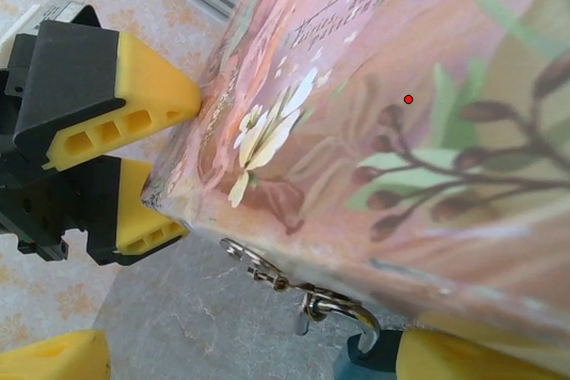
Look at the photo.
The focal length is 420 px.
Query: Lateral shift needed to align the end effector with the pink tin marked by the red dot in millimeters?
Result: right by 20
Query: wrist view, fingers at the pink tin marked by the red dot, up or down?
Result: up
